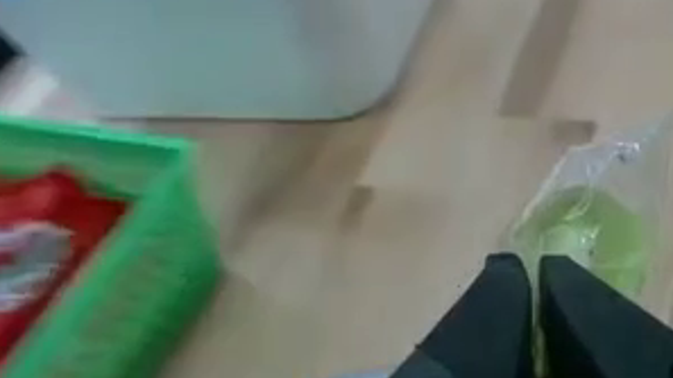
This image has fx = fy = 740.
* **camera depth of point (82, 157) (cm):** 28.6
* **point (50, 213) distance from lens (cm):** 27.7
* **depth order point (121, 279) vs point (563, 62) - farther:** point (563, 62)
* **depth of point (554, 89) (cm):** 29.1
